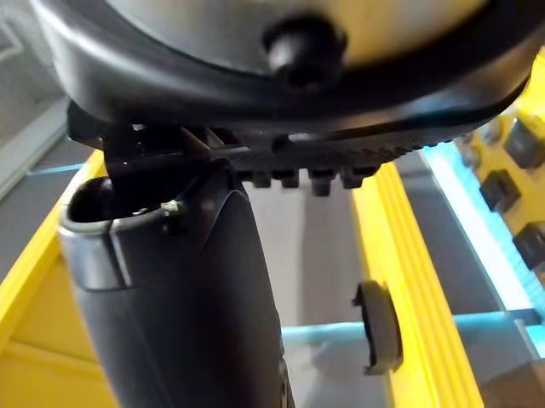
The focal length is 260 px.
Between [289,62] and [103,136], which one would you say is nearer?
[289,62]

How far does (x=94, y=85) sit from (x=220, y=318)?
6.1 centimetres

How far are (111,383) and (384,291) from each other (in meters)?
0.398

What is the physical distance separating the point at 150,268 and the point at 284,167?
0.055 metres

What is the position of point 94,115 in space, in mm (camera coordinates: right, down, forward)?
(-48, -24, 67)

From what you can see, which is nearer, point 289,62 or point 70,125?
point 289,62

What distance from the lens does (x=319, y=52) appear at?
0.152ft

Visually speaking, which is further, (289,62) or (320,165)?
(320,165)

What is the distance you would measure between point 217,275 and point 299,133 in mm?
43

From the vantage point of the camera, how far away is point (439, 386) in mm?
272

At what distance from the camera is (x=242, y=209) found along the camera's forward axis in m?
0.078

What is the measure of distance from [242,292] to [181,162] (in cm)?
3.8

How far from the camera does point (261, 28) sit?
4.6 cm

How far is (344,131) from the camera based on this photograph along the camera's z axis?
6.6 centimetres

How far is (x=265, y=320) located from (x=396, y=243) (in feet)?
1.075

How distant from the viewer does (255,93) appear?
2.16 inches

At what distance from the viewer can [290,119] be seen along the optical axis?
5.9 cm

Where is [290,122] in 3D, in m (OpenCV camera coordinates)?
(0.003, -0.020, 0.060)

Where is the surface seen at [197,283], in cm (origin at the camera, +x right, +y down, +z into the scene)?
(-1.8, 1.7, 5.8)

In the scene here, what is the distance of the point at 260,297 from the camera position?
0.081 meters

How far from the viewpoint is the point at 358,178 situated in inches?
4.19
